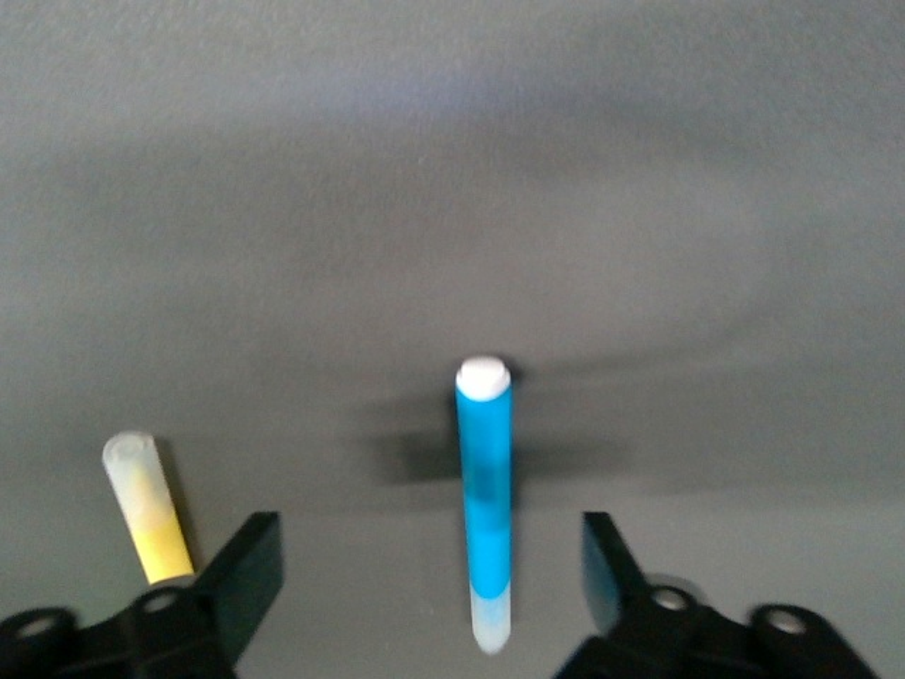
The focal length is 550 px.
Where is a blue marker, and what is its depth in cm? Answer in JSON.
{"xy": [482, 381], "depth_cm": 14.6}
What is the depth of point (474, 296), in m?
0.142
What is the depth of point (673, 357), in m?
0.146
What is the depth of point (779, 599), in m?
0.193
